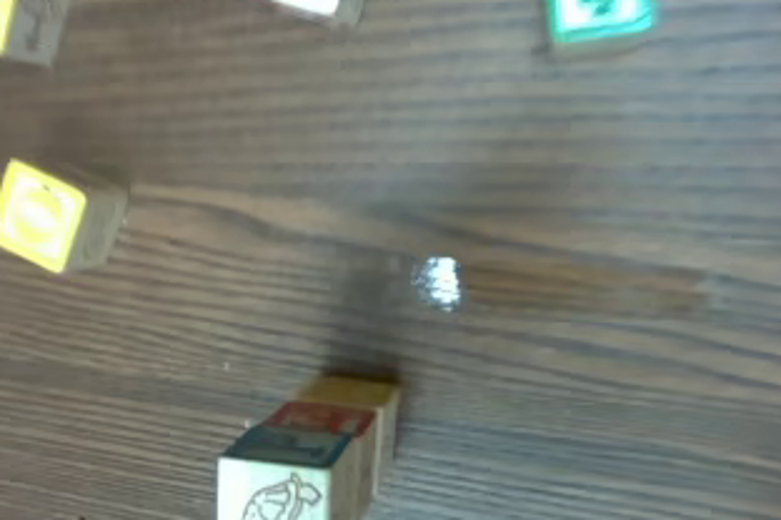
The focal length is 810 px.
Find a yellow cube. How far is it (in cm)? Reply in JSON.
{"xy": [51, 213], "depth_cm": 27.1}
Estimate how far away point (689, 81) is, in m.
0.258
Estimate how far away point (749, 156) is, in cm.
25.8
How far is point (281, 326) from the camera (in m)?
0.294
